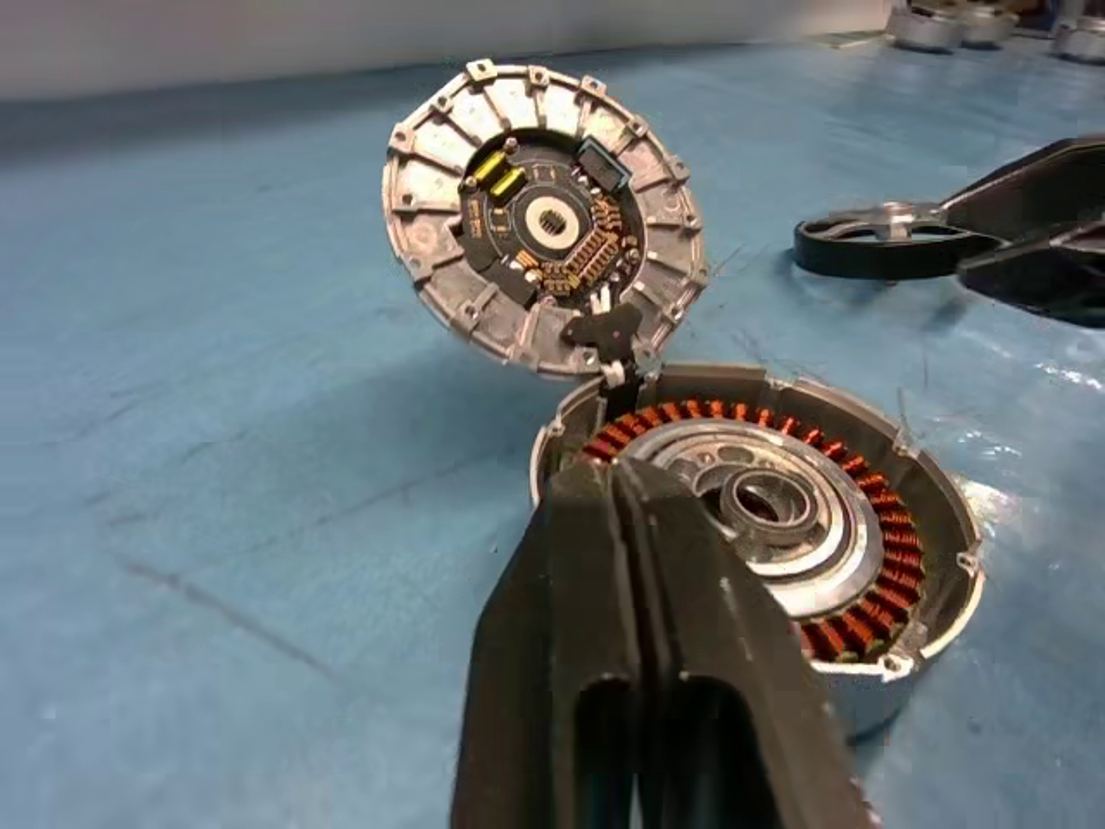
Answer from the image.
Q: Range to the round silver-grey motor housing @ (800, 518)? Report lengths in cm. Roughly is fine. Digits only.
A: 15
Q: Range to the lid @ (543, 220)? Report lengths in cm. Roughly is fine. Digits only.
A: 19
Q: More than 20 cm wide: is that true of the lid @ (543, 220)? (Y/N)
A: N
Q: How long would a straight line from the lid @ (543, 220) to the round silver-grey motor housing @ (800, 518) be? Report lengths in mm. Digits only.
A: 105
